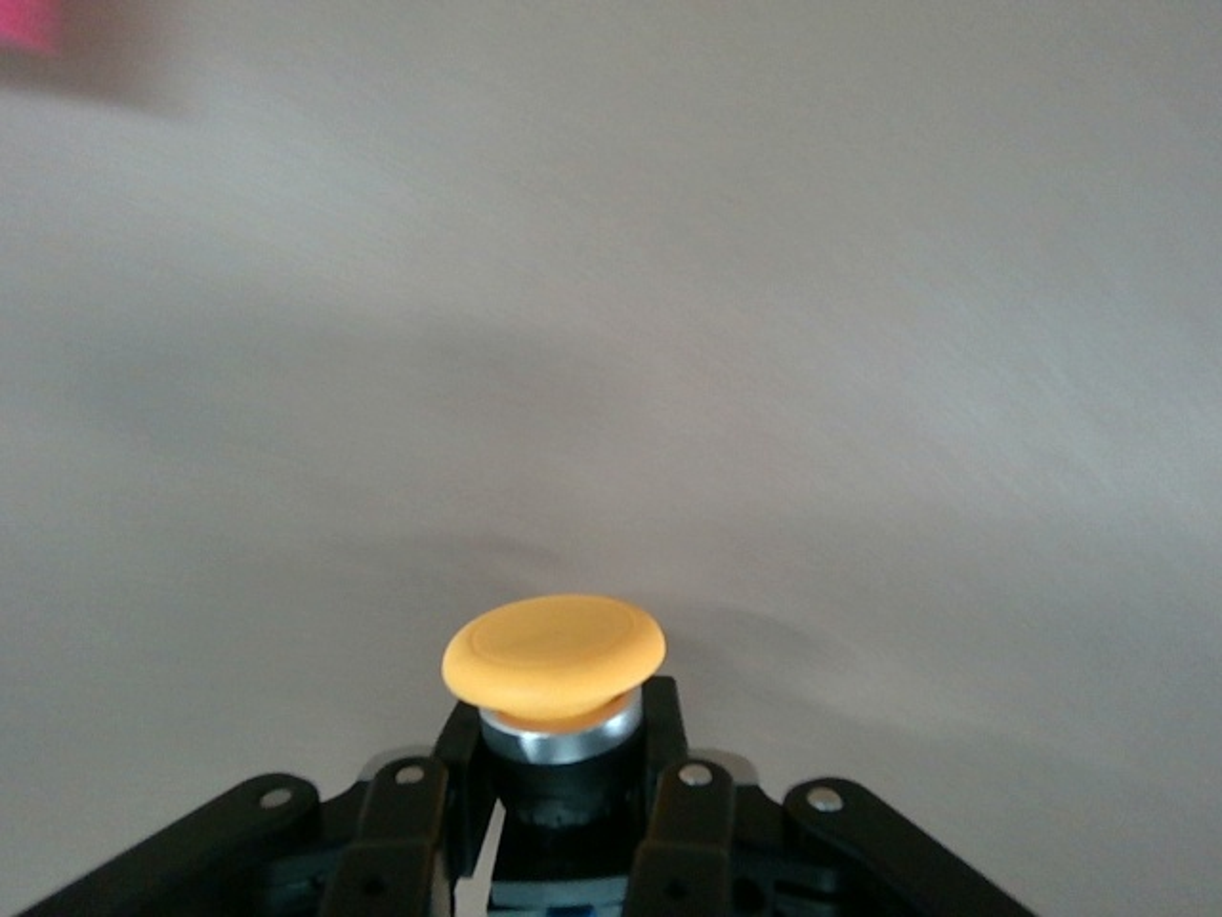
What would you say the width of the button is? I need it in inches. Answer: I'd put it at 1.4 inches.
